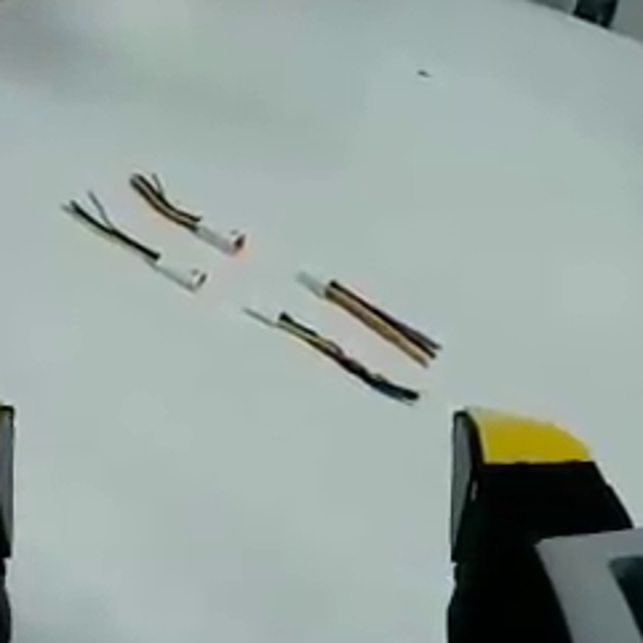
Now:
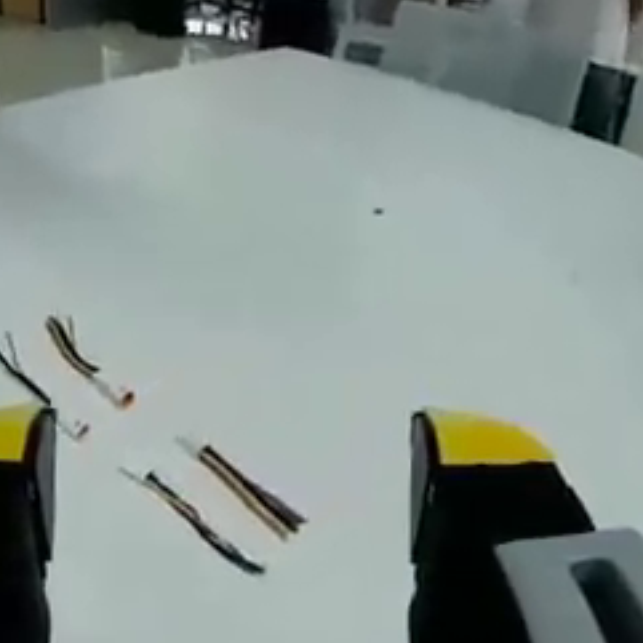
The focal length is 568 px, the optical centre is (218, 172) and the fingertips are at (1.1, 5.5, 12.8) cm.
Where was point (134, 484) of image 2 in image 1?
[264, 325]
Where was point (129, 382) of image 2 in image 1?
[237, 228]
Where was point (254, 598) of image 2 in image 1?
[404, 423]
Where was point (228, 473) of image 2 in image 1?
[359, 306]
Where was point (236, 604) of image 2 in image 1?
[383, 430]
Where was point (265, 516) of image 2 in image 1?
[404, 345]
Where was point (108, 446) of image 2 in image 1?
[228, 291]
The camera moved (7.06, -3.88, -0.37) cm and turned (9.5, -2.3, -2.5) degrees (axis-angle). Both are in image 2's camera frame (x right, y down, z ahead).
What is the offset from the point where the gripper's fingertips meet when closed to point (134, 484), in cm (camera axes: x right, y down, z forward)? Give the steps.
Match in image 1: (264, 325)
Lens distortion: too large to triangulate
Estimated depth ≈ 25.2 cm
Right of the camera ≈ -4.2 cm
Down from the camera ≈ 15.7 cm
From the fingertips = (right, down, depth) - fingertips = (-4.2, 15.7, 25.2) - (1.1, 5.5, 12.8) = (-5.3, 10.2, 12.4) cm
Would closing now pinch that exact spot? no
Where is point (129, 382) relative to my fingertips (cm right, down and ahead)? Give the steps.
Match in image 1: (237, 228)
Lens distortion: large, but it has little effect on this depth
Corrected for the turn = (237, 228) rotated by (-9.5, 2.3, 2.5) degrees = (256, 327)
Disparity in x = 256 - 129 = 127 px
Pixels from centre = 256 - 218 = 38 px
Depth = (focal length × move right - pixels from centre × move ahead) / disparity = (568 × 7.06 - 38 × (-0.37)) / 127 = (4010.08 - (-14.06)) / 127 = 4024.14 / 127 = 31.7 cm
Right of the camera ≈ -5.3 cm
Down from the camera ≈ 12.5 cm
From the fingertips = (right, down, depth) - fingertips = (-5.3, 12.5, 31.7) - (1.1, 5.5, 12.8) = (-6.4, 7.0, 18.9) cm
Would closing now pinch that exact spot? no
